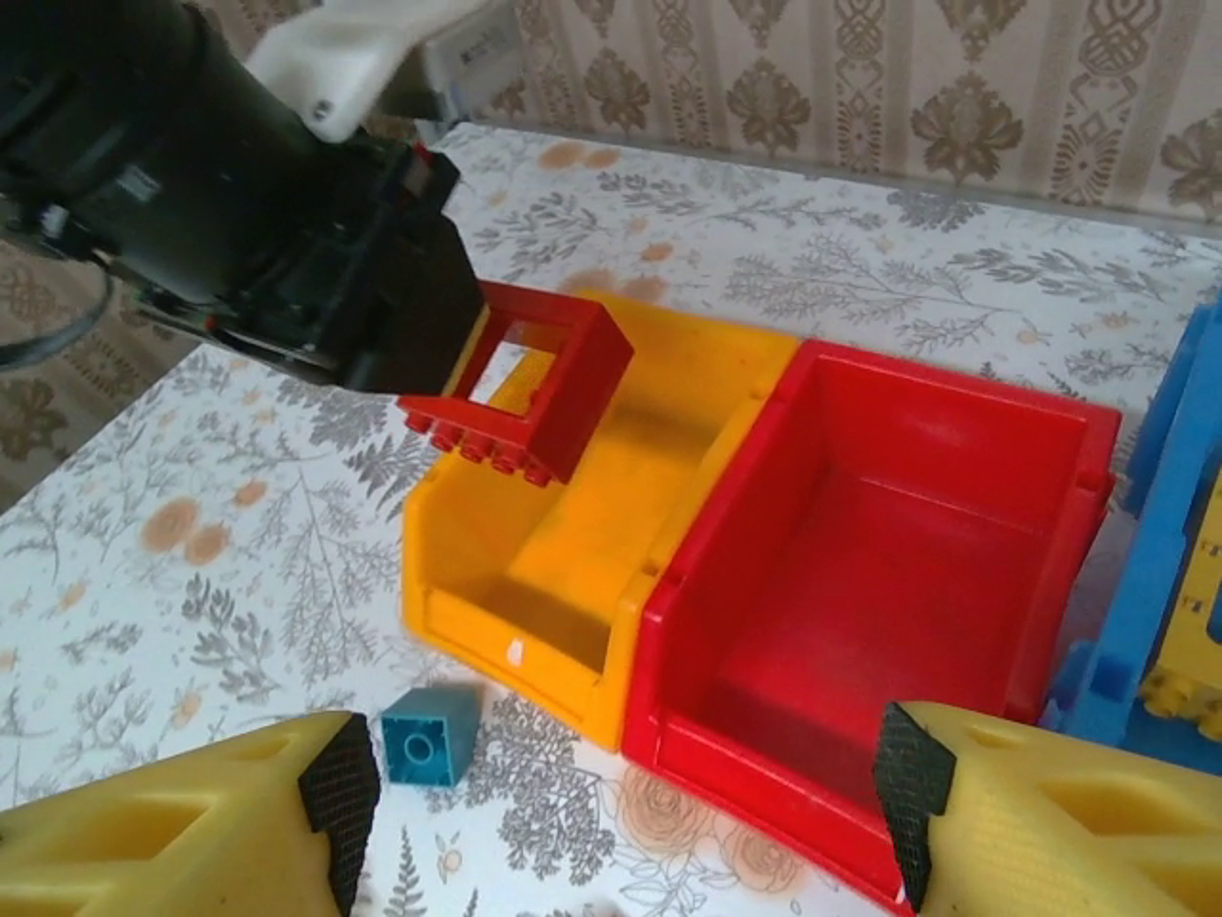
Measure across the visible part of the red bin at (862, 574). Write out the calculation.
True size ≈ 18.1 cm
Edges: (748, 822), (999, 385)
Size in pixels = √((999 − 748)² + (822 − 385)²) = 504 px
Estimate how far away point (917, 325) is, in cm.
40.9
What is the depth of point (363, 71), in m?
0.191
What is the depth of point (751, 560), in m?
0.310
